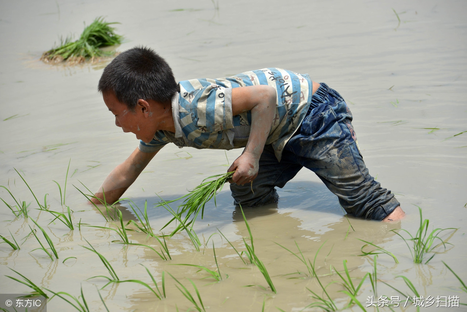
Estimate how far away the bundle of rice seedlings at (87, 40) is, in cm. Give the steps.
Endpoints: (47, 62), (117, 22)
True size: about 35.3 cm
Size in pixels = sqrt((117 - 47)^2 + (62 - 22)^2) = 81 px
Focal length: about 1650 px
Distance from the camera = focal length * true size / size in pixels = 1650 * 35.3 / 81 = 719.1 cm
